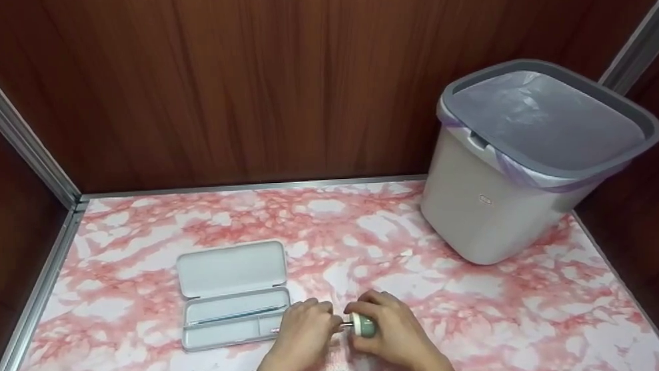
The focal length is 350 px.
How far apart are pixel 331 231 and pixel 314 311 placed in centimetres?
26.2

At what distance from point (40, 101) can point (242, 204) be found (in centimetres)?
45.3

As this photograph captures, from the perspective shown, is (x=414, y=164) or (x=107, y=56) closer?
(x=107, y=56)

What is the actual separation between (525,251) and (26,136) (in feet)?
3.44

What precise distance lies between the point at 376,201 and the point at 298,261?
23.7cm

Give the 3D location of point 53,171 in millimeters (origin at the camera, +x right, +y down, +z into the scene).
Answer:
(-632, -33, 736)

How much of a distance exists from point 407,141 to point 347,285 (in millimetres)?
357

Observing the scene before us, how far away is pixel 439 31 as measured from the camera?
0.65m

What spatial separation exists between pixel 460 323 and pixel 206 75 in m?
0.65

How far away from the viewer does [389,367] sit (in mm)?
596

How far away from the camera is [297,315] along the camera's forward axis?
1.724ft

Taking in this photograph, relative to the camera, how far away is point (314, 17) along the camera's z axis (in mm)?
599

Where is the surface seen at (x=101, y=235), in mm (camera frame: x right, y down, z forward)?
(-507, 111, 726)

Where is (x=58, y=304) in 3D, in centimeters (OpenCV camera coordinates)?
(-52.5, 23.1, 61.9)

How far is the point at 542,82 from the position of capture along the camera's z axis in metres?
0.68

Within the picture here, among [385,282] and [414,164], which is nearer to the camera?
[385,282]

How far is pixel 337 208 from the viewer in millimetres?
812

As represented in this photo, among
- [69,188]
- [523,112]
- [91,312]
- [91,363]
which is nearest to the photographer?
[91,363]

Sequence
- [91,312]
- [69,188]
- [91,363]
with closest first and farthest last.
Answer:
[91,363] < [91,312] < [69,188]

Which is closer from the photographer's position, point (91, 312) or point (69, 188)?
point (91, 312)

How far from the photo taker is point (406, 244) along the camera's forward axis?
2.488ft

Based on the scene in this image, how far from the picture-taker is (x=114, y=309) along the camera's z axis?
0.62 meters

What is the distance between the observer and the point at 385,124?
0.79m
